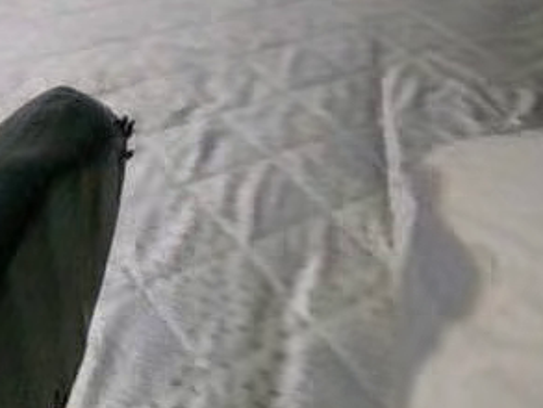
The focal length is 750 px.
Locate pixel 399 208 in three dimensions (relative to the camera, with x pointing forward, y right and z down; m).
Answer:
(0.657, 0.111, 0.003)

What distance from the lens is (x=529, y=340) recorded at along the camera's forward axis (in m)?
0.41

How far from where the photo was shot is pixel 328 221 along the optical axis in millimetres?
702

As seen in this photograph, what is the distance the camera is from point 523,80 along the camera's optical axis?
35.78 inches

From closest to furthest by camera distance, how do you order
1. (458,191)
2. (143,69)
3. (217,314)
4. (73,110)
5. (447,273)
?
(73,110), (447,273), (458,191), (217,314), (143,69)

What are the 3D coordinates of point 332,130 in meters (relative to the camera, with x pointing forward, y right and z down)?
(0.812, 0.066, -0.079)

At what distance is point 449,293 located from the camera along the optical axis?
479 mm

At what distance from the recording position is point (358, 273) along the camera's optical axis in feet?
2.16

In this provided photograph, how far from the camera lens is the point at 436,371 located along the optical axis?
17.19 inches

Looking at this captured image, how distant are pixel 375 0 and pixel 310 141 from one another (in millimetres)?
364

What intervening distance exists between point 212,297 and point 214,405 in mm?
97

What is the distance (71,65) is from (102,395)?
0.45 metres

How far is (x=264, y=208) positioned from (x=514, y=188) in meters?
0.25

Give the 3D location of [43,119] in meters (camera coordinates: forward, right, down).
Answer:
(0.088, -0.026, -0.010)

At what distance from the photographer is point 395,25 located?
3.295 ft

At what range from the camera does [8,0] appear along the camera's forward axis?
99.4 centimetres

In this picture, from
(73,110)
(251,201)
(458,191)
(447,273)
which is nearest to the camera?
(73,110)

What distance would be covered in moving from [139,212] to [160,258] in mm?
62

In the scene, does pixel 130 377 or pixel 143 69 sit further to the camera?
pixel 143 69

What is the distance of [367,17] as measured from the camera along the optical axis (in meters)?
1.01

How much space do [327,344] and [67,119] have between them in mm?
528

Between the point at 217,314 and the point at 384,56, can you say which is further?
the point at 384,56

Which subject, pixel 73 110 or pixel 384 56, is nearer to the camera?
pixel 73 110
